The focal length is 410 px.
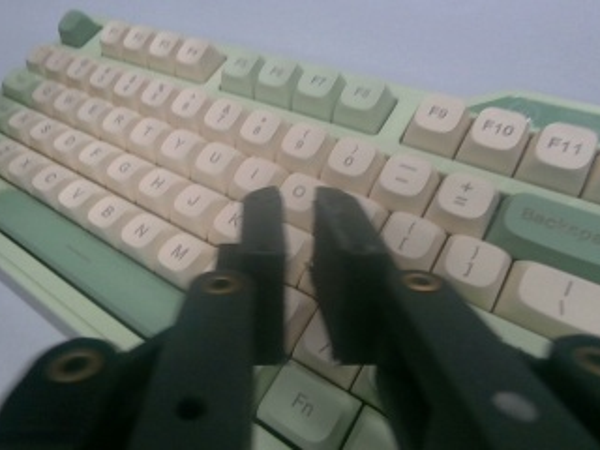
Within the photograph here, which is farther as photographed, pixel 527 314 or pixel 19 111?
pixel 19 111

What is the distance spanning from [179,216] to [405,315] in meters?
0.101

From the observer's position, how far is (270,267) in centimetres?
7.8

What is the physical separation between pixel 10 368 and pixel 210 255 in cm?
9.4

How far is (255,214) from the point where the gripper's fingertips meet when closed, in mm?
25

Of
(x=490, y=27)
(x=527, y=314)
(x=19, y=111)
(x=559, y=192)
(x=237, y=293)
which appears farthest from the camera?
(x=490, y=27)

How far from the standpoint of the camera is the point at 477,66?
21.2 cm

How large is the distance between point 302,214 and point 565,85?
0.489 ft

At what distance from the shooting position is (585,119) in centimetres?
14.1

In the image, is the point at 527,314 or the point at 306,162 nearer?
the point at 527,314

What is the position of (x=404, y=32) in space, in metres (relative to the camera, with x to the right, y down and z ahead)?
(0.058, -0.109, 0.236)

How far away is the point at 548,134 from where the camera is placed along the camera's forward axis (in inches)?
5.06

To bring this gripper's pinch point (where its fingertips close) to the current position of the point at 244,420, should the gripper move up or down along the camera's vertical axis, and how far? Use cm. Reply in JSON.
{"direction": "down", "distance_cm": 1.6}

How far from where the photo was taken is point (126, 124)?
171 millimetres

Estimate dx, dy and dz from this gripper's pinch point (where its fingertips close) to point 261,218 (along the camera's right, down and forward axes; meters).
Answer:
(-0.008, -0.008, -0.022)

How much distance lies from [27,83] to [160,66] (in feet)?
0.245

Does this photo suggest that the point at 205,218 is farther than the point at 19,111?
No

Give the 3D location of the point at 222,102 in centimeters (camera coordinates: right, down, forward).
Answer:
(-3.2, -5.0, 16.4)

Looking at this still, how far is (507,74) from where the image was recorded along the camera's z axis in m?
0.206

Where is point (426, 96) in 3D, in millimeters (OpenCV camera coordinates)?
(43, -44, 145)

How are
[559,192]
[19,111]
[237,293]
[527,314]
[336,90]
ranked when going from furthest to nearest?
[19,111] > [336,90] > [559,192] > [527,314] > [237,293]

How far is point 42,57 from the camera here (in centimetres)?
20.8

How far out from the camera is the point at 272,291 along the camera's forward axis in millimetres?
79

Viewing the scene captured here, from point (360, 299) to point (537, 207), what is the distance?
76mm

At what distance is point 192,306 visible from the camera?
0.067 meters

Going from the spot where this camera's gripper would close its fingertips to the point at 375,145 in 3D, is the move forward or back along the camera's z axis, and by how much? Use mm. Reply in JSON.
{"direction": "forward", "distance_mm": 37}

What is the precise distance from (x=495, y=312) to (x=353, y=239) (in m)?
0.064
